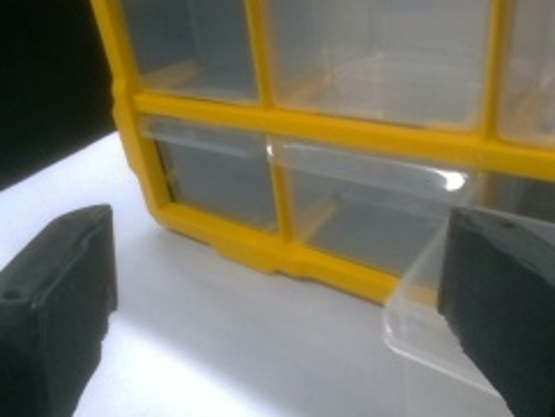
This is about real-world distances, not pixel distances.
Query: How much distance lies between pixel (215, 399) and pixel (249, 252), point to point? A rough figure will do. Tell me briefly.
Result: Close to 11 cm.
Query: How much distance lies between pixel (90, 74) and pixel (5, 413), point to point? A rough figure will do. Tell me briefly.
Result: Close to 58 cm.
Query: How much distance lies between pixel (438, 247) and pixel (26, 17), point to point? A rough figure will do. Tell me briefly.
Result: Close to 50 cm.
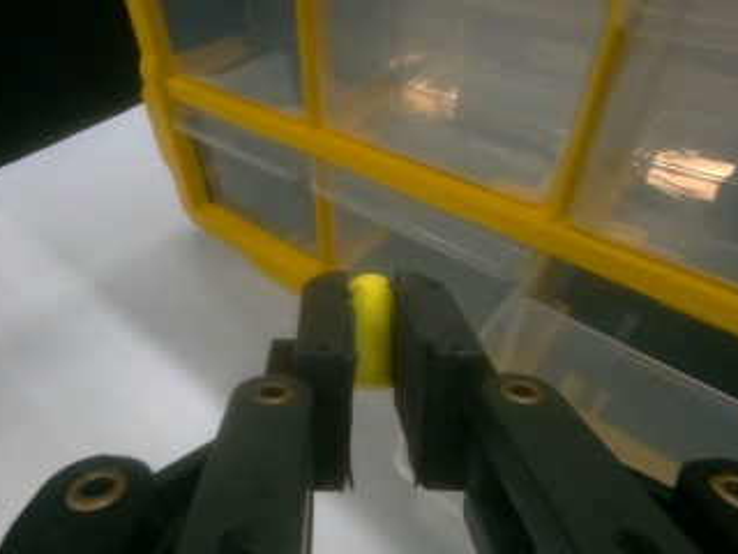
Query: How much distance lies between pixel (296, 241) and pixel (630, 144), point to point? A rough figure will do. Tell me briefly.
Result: Close to 20 cm.
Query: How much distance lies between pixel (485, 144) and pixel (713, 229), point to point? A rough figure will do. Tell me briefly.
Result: Close to 8 cm.
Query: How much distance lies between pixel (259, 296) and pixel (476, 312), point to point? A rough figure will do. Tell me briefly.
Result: Close to 14 cm.
